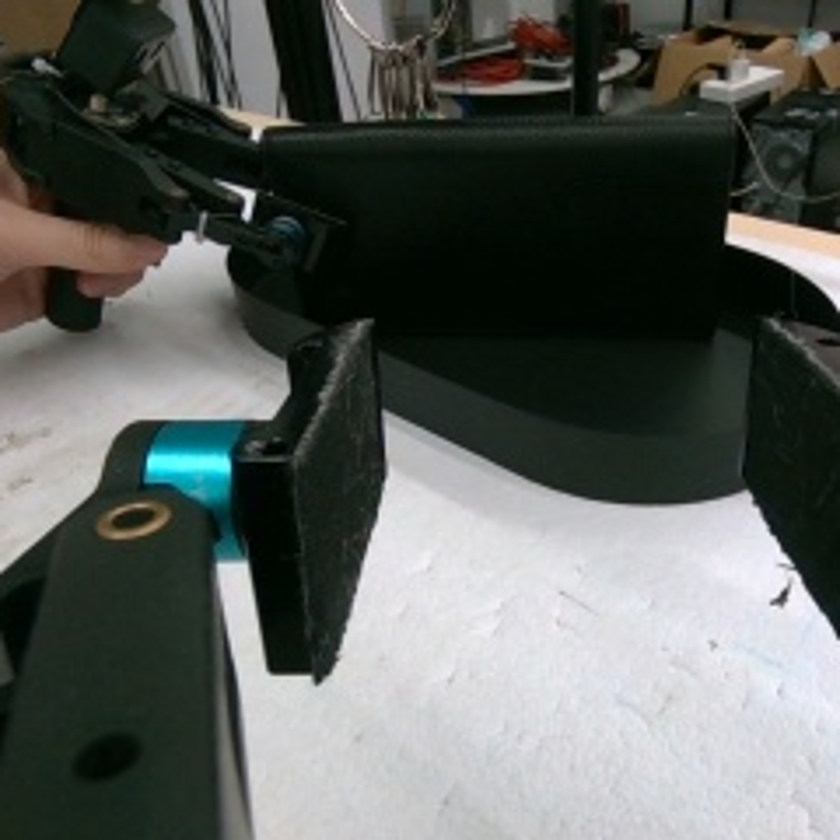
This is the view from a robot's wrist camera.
The black wallet is how far from the camera?
A. 20.1 cm
B. 31.5 cm
Answer:
B
Measure the width of the black wallet from the image.
A. 14.2 cm
B. 9.1 cm
Answer:
B
Guess the length of the black wallet.
A. 16.1 cm
B. 2.1 cm
C. 4.2 cm
D. 8.2 cm
Answer:
A
